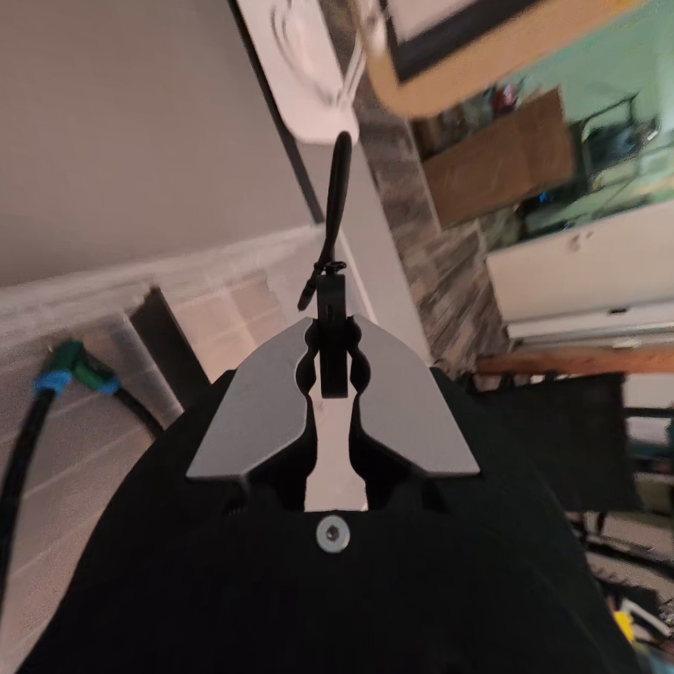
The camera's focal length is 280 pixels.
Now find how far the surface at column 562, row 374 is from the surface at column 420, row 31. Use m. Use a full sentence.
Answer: The Euclidean distance from the surface at column 420, row 31 to the surface at column 562, row 374 measures 2.89 m.
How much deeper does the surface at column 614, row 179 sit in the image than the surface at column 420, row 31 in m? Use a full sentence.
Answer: The additional distance from the camera to the surface at column 614, row 179, beyond the surface at column 420, row 31, is 3.85 m.
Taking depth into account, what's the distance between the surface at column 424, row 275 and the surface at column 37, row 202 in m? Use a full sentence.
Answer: The vector from the surface at column 424, row 275 to the surface at column 37, row 202 has a length of 2.27 m.
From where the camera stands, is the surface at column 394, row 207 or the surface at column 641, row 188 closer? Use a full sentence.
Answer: Between the surface at column 641, row 188 and the surface at column 394, row 207, the nearer to the camera turns out to be the surface at column 394, row 207.
